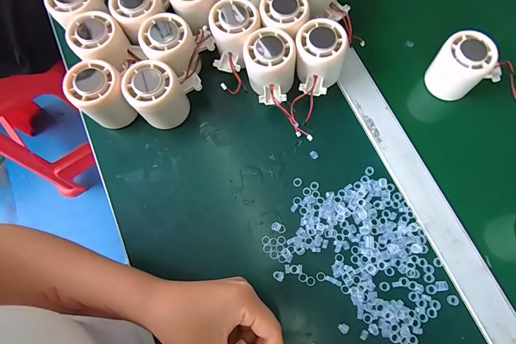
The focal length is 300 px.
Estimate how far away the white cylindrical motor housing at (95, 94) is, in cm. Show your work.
Endpoints: (73, 66), (131, 124)
True span ≈ 9.0 cm
Span in pixels = √((131 − 73)² + (124 − 66)²) = 82 px
Depth = focal length × true span ÷ span in pixels = 300 × 9.0 ÷ 82 = 32.9 cm
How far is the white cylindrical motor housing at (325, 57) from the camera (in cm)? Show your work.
Endpoints: (323, 18), (323, 87)
True span ≈ 7.9 cm
Span in pixels = 87 − 18 = 69 px
Depth = focal length × true span ÷ span in pixels = 300 × 7.9 ÷ 69 = 34.3 cm
